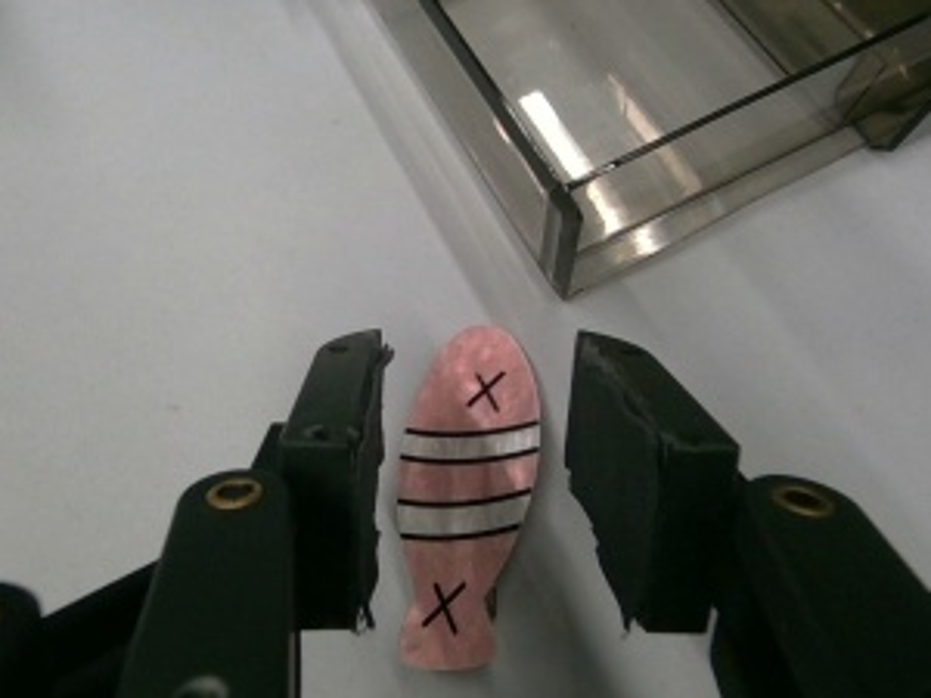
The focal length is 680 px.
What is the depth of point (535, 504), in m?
0.113
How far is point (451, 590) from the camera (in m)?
0.104
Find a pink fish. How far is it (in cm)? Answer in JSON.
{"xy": [470, 435], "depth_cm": 11.4}
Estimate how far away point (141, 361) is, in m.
0.130
